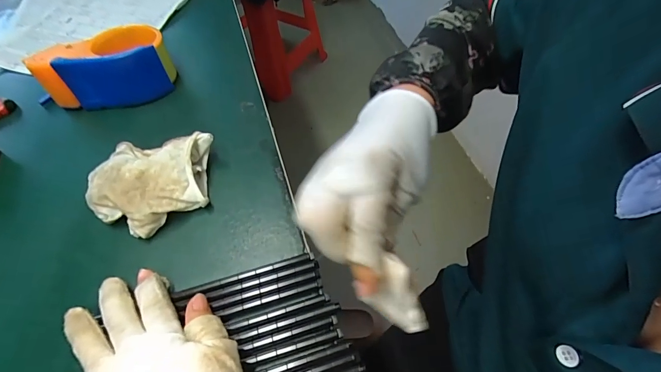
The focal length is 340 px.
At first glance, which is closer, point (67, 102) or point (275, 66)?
point (67, 102)

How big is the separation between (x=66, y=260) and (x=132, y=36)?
0.840 ft

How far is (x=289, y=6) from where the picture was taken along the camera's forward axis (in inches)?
65.31

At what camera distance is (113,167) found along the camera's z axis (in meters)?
0.310

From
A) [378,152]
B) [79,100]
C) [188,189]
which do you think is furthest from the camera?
[79,100]

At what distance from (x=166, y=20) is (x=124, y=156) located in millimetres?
288

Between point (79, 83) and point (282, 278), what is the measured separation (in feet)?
1.049

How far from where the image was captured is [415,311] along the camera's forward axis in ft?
0.668

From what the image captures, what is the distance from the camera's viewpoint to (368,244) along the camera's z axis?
0.635ft

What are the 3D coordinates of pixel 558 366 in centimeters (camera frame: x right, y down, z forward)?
(12.5, 9.9, 18.9)

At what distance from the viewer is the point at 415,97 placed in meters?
0.241

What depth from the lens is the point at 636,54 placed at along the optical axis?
0.595ft

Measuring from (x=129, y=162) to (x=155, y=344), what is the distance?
0.167 metres

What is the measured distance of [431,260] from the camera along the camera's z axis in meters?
0.509

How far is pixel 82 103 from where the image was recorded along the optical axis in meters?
0.394

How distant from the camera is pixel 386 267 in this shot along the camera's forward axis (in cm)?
19.8

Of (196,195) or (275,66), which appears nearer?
(196,195)

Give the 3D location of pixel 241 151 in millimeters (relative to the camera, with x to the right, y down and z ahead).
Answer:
(-90, -35, 351)

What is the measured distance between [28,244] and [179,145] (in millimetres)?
156

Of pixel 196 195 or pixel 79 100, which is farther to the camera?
pixel 79 100

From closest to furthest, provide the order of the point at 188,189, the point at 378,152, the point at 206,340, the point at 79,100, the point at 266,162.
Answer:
the point at 378,152 → the point at 206,340 → the point at 188,189 → the point at 266,162 → the point at 79,100

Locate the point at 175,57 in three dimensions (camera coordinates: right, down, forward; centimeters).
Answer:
(-20.5, -17.0, 45.6)

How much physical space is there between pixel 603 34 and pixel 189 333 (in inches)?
12.30
